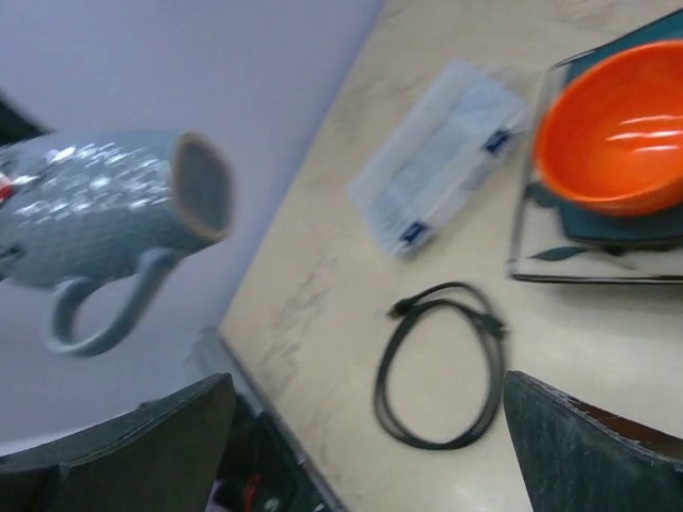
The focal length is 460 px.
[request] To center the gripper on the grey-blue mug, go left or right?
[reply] The grey-blue mug? left.
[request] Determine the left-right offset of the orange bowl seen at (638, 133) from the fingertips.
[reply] 17.7 centimeters to the right, roughly.
